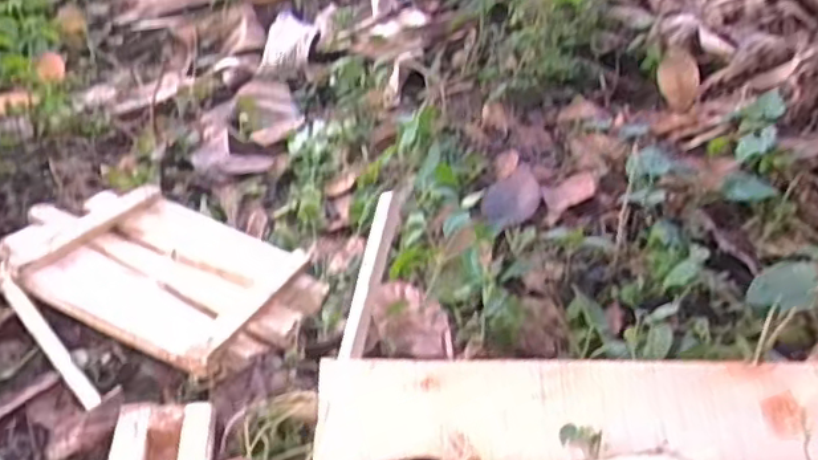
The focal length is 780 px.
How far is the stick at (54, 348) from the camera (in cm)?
85.6
